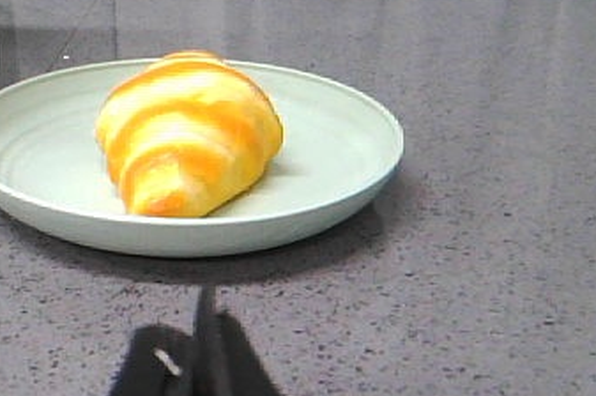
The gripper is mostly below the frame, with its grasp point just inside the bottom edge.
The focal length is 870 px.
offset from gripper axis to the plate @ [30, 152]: left: 7.3 cm and down: 7.5 cm
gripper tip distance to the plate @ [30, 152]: 30.8 cm
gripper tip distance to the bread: 24.2 cm
